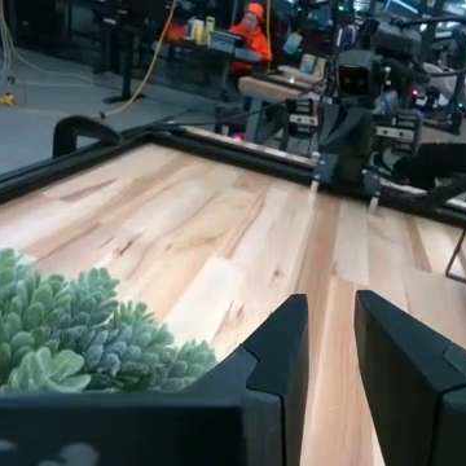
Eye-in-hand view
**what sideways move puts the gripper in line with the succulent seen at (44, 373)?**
Left 3.1 inches

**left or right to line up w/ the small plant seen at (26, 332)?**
Left

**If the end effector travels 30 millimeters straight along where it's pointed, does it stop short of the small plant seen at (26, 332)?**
No

